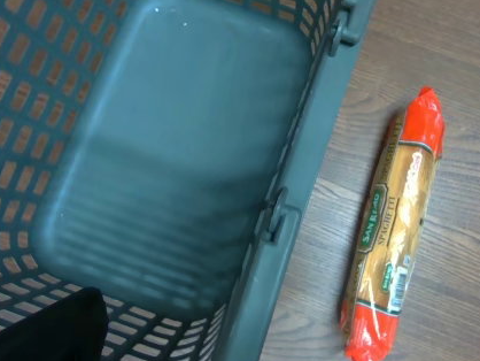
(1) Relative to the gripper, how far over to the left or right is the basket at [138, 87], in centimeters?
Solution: Left by 18.8 centimeters.
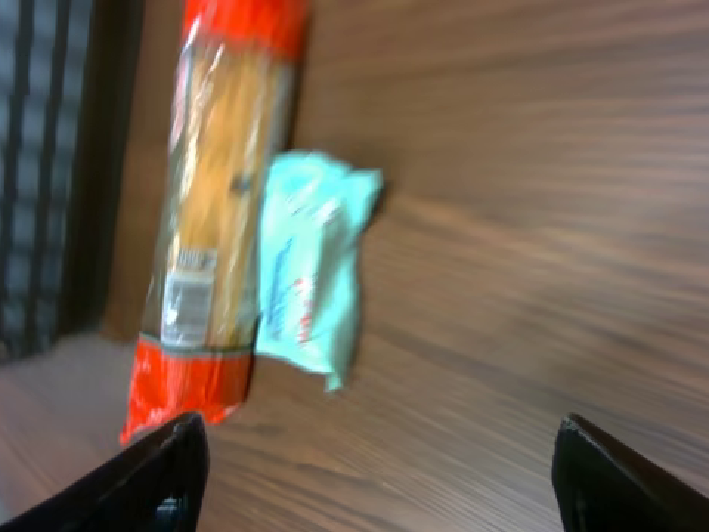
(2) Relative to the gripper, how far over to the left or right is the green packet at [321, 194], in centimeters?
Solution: Left by 3.2 centimeters.
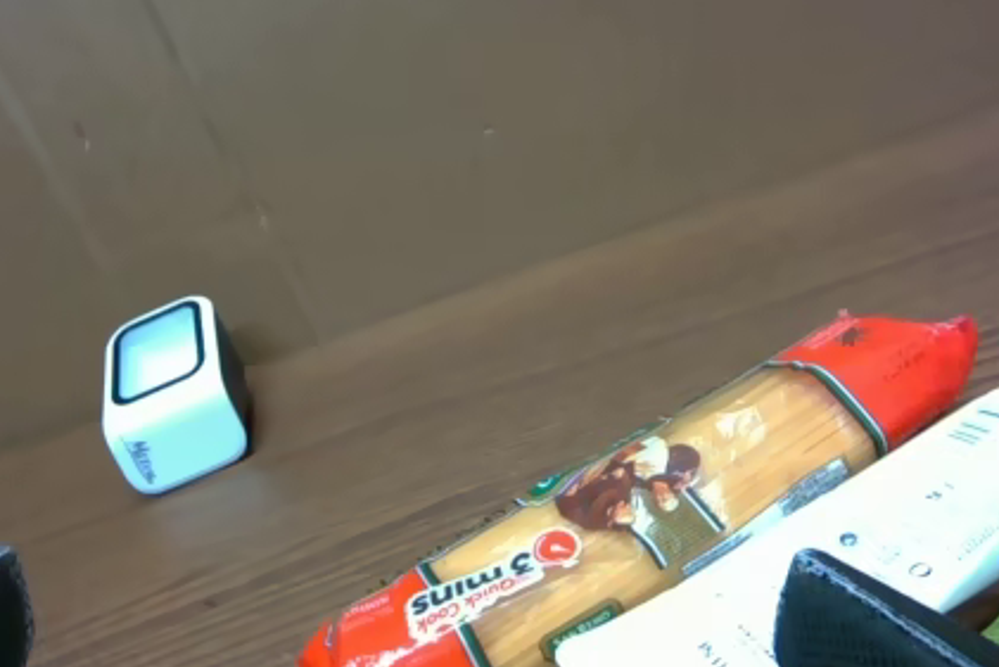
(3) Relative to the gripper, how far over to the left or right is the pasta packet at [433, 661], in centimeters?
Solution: Right by 1.1 centimeters.
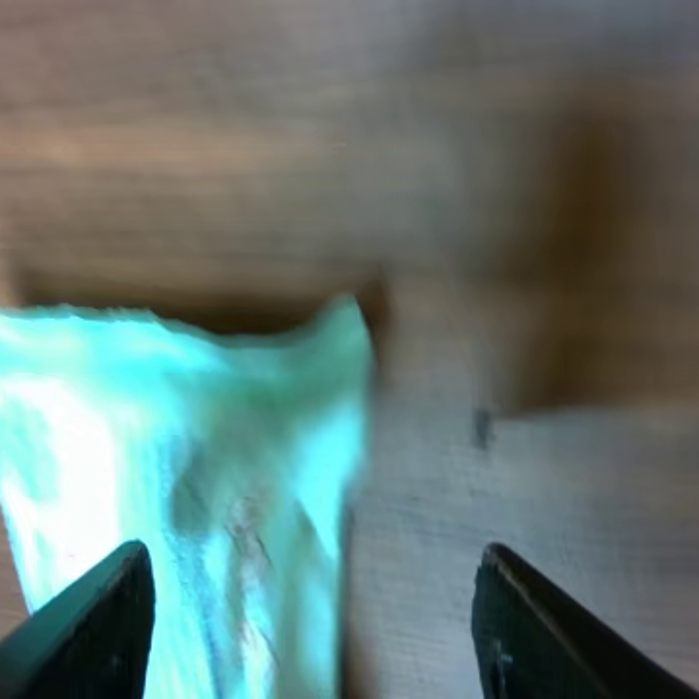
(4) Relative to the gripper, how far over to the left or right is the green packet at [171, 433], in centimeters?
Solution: Left by 2.8 centimeters.
